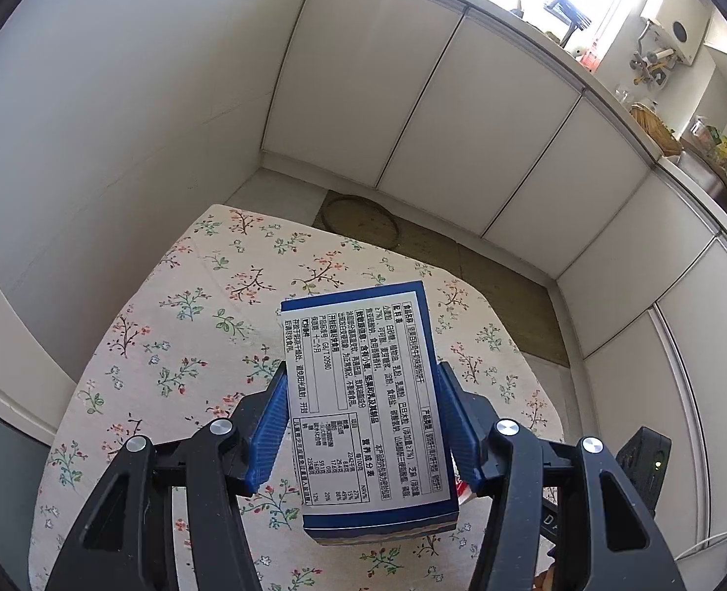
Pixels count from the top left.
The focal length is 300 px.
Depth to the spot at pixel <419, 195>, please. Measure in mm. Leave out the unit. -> 916
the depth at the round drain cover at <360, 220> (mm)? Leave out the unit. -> 931
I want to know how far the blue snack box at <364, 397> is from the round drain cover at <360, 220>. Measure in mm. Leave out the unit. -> 874
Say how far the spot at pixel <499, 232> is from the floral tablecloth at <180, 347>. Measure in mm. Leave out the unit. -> 1002
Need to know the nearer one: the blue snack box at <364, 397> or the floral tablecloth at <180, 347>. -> blue snack box
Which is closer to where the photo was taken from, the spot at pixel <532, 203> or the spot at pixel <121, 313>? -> spot at pixel <121, 313>
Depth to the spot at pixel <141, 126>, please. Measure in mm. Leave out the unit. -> 302
